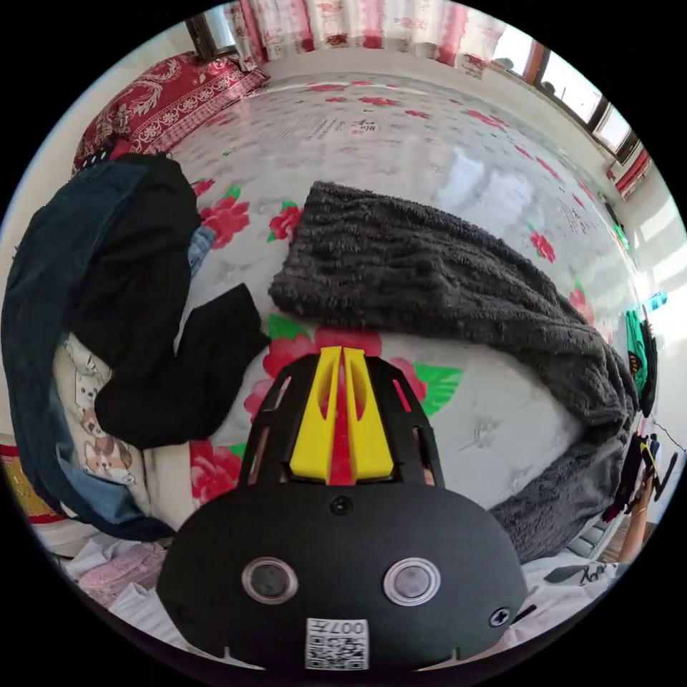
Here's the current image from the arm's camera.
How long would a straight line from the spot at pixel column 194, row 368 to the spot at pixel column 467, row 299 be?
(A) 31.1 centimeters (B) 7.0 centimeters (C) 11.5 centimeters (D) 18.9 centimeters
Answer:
A
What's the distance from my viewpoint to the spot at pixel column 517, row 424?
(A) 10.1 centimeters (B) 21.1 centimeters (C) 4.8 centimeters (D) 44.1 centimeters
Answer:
B
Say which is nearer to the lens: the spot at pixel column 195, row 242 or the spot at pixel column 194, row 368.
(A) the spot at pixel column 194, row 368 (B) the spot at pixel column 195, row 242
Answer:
A
